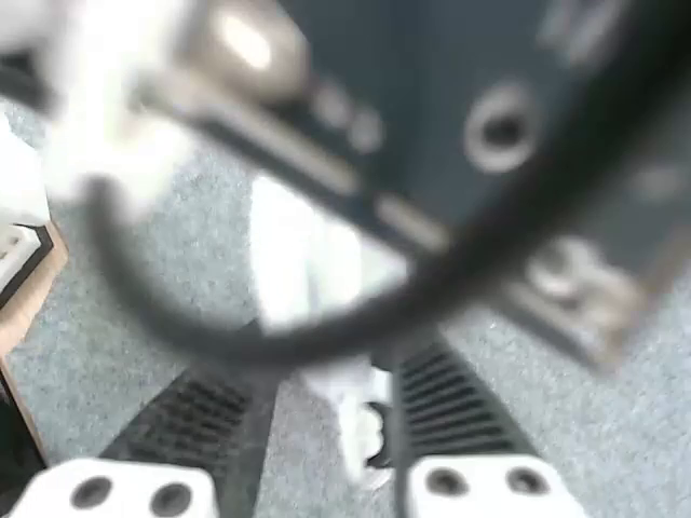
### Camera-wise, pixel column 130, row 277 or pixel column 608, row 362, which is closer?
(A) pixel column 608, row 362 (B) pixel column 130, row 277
(B) pixel column 130, row 277

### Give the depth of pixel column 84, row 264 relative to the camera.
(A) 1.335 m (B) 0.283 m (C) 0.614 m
(B) 0.283 m

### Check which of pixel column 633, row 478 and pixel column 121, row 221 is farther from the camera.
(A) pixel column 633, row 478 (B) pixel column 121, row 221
(A) pixel column 633, row 478

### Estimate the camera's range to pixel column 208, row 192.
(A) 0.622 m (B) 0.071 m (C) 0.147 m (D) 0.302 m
(D) 0.302 m

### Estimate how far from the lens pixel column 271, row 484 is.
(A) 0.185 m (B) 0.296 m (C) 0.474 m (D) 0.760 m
(B) 0.296 m

